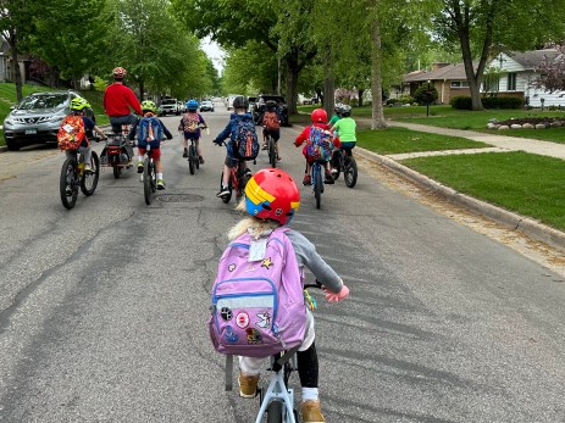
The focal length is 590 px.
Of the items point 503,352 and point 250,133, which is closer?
point 503,352

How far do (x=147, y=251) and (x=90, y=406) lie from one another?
340 cm

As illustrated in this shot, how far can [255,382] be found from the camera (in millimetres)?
3023

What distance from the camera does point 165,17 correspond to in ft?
161

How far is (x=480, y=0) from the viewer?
43877 millimetres

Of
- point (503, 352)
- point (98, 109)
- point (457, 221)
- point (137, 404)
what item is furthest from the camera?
point (98, 109)

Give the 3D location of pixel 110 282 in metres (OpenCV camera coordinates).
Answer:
(-1.65, 0.67, 5.64)

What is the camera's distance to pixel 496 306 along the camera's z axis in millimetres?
5468

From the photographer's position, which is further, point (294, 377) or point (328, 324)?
point (328, 324)

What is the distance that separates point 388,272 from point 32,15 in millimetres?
19571

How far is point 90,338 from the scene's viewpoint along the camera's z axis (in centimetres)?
437

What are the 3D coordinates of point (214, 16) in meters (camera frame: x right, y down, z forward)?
(-4.21, -12.01, 35.79)

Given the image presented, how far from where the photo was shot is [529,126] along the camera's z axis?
81.1ft

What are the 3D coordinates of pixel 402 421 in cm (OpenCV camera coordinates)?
(67, 118, 346)

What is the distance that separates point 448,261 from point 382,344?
2745 mm

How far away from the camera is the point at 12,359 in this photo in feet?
13.1

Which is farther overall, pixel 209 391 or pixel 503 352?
pixel 503 352

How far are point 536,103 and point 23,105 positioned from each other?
49393 millimetres

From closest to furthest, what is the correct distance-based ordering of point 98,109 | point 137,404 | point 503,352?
point 137,404
point 503,352
point 98,109

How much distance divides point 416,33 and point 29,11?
14.5 metres

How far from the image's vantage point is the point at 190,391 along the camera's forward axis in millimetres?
3669

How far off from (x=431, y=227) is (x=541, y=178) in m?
4.33

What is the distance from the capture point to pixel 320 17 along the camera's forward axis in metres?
24.2
